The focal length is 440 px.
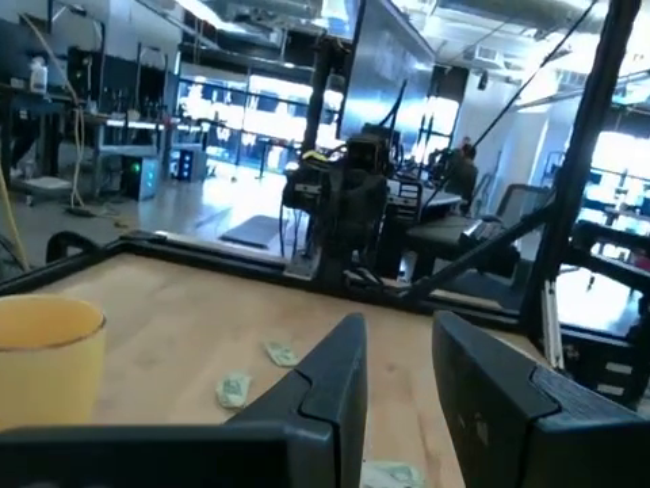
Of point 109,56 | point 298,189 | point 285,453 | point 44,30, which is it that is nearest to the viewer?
point 285,453

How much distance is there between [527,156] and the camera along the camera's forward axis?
3819 mm

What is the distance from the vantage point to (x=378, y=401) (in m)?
0.468

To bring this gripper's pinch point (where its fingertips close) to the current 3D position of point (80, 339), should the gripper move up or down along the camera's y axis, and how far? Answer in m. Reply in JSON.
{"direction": "down", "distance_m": 0.042}

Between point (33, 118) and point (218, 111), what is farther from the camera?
point (218, 111)

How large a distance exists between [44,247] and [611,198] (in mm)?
4967

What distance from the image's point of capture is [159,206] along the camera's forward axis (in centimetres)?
466.9

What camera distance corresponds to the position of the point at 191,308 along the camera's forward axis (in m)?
0.618

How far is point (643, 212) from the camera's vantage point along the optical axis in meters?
3.701

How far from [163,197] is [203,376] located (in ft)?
16.062

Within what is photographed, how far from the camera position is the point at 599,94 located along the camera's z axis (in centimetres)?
66.5

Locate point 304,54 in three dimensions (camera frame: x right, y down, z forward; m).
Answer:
(-0.228, -2.120, 4.956)

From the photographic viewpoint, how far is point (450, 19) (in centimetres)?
442.8

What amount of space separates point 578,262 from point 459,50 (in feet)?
14.181

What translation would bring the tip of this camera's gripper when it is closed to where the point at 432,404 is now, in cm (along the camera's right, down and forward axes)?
(10.3, 15.9, 37.2)

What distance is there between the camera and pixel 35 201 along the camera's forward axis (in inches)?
171.38

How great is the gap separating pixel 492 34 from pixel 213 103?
3.113 m

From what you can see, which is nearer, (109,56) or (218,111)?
(109,56)

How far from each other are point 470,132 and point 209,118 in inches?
114.84

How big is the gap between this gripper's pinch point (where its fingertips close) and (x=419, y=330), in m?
0.604

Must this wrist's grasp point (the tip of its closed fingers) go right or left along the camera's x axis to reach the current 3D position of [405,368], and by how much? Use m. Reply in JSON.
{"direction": "right", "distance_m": 0.086}

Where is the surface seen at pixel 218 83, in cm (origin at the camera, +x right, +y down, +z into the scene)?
(-118.7, -180.5, 503.0)

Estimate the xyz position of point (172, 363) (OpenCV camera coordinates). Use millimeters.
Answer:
(-160, 127, 473)

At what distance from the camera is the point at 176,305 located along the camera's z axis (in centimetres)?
61.3

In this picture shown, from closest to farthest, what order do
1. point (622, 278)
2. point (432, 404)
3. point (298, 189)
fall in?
point (432, 404), point (298, 189), point (622, 278)

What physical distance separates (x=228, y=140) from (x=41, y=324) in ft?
16.457
